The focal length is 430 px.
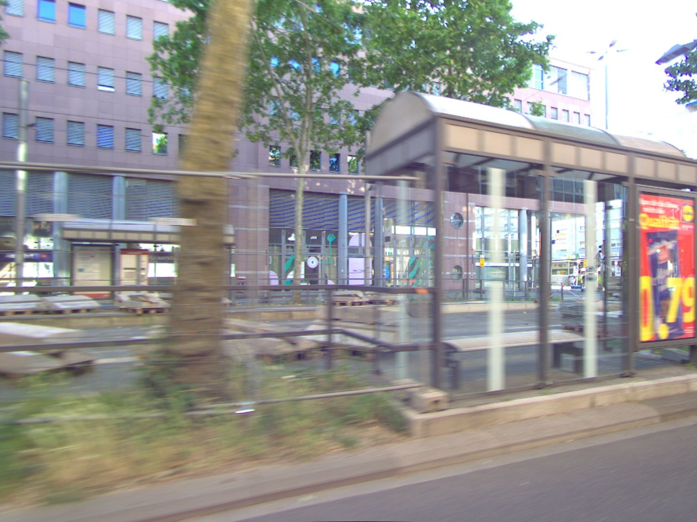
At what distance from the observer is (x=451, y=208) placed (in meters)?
33.8

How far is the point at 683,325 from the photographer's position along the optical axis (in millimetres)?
5246

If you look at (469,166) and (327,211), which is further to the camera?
(327,211)

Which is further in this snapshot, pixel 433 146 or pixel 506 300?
pixel 506 300

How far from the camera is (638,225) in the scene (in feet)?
16.1

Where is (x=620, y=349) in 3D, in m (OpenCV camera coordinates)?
(3.10, 0.97, 4.78)

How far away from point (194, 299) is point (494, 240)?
279 cm

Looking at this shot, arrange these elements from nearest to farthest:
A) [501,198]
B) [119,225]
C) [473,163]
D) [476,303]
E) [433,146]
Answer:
[433,146] < [501,198] < [473,163] < [119,225] < [476,303]

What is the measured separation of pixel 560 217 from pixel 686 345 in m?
72.9

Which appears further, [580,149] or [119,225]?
[119,225]

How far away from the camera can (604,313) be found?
23.7 ft

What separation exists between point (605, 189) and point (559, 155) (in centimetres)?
274

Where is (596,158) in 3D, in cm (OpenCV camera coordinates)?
(276, -109, 468)

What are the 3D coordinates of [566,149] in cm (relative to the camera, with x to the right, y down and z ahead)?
(231, -114, 449)

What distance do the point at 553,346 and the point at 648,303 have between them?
3.88 ft

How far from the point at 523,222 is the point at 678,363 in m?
34.9

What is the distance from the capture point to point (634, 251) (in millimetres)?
4849

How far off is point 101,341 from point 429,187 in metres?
7.64

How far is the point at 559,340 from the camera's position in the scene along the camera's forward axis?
5222mm

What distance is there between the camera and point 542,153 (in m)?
4.33

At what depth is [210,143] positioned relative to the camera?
3.64 m

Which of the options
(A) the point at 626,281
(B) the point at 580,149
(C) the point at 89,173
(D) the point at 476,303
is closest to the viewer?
(B) the point at 580,149

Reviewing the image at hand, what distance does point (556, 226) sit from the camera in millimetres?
71702
